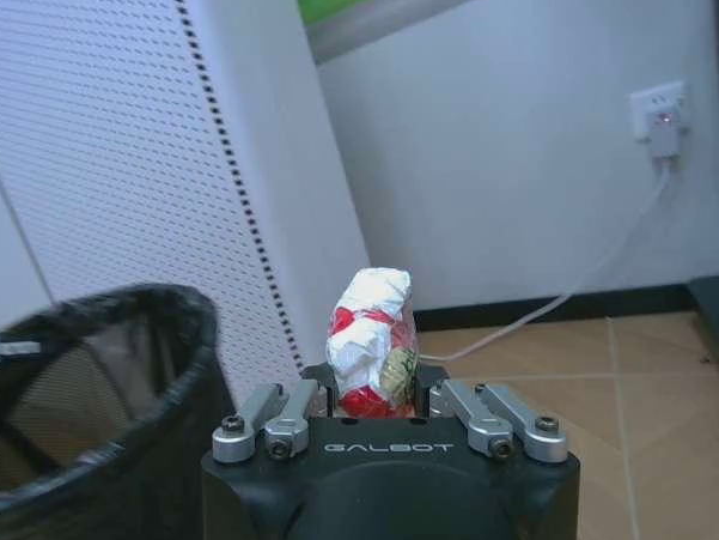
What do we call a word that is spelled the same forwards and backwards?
It is called a palindrome.
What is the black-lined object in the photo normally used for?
Holding rubbish
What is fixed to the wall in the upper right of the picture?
A wall socket with a plug in it
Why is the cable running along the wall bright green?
The cable isn't green; it is white.
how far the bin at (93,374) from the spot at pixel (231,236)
The spot at pixel (231,236) lies at a distance from the bin at (93,374) of about 0.276 m.
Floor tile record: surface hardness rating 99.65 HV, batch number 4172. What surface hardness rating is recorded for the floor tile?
99.65 HV
